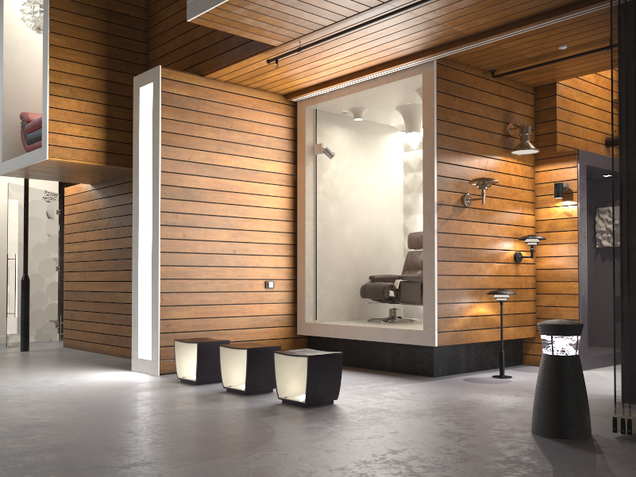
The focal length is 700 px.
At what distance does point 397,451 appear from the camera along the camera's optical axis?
380 cm

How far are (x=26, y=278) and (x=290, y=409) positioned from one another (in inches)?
226

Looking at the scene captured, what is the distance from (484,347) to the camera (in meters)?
7.32

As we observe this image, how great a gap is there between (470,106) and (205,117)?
8.90 feet

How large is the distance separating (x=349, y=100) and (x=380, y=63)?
876 millimetres

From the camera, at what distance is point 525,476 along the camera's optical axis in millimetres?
3304

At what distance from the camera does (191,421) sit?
4.64 metres

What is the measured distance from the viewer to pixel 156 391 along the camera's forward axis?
589 cm

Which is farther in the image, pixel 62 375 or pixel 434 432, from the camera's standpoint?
pixel 62 375

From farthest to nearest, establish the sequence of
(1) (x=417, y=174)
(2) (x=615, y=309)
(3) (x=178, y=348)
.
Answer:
1. (1) (x=417, y=174)
2. (3) (x=178, y=348)
3. (2) (x=615, y=309)

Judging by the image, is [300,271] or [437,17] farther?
[300,271]

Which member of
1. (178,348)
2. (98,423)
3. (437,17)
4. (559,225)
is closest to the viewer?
(98,423)

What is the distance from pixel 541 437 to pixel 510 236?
11.7 ft

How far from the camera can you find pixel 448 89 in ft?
22.4

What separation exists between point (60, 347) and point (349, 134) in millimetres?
5098

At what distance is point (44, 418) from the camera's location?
15.5 ft

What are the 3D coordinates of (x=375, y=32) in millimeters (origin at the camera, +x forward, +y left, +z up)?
(6101, -490, 1767)

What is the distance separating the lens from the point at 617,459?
363 centimetres

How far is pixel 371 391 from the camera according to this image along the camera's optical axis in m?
5.89

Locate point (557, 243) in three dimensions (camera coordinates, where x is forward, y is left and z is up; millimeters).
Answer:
(7524, -2564, -52)

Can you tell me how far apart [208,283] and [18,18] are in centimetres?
434

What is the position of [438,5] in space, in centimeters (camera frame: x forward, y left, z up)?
(550, -93, 180)

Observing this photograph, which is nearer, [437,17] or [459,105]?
[437,17]
